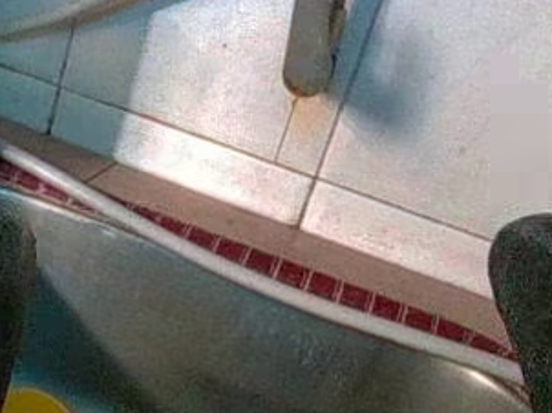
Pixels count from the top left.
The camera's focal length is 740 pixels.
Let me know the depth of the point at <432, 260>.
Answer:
0.509 m
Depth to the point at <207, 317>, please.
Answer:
0.437 m
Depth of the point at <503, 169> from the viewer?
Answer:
0.488 m
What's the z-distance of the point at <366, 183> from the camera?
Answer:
0.502 m
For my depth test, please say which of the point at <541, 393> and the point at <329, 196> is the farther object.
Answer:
the point at <329, 196>
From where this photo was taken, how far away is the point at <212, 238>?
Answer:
0.447 m
